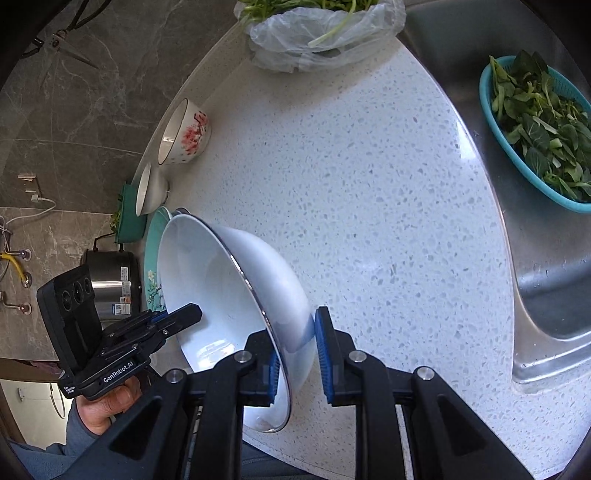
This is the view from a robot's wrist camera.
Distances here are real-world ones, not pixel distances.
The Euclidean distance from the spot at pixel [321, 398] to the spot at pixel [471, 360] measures 11.6 cm.
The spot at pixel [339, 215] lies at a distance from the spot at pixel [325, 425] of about 17.0 cm.
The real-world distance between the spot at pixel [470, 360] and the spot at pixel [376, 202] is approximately 11.6 cm.
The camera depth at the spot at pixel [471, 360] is 9.0 cm.
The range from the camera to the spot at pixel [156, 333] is 16.2 cm.
